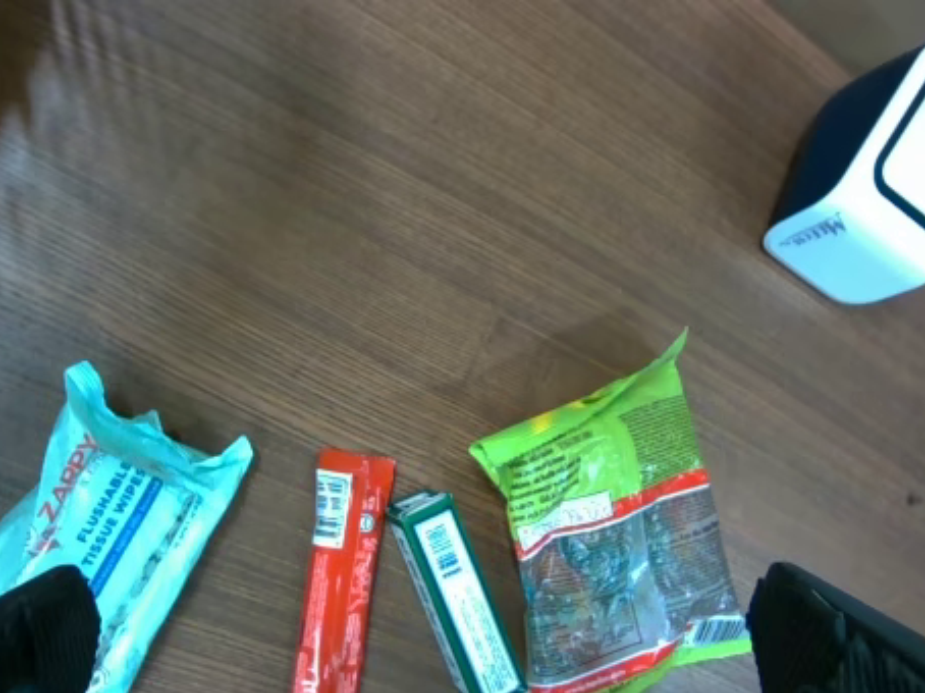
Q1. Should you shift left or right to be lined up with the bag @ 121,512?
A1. left

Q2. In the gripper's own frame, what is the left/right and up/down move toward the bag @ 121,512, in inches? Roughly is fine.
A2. left 4, down 3

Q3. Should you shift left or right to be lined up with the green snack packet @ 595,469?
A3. right

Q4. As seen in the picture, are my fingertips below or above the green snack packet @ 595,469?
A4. below

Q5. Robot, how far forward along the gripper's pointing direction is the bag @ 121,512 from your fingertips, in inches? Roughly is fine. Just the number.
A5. 5

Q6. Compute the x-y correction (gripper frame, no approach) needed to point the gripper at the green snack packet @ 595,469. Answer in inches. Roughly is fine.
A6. right 3, down 4

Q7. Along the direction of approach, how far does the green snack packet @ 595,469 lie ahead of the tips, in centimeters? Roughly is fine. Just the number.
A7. 18

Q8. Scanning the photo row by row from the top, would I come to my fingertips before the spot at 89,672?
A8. yes

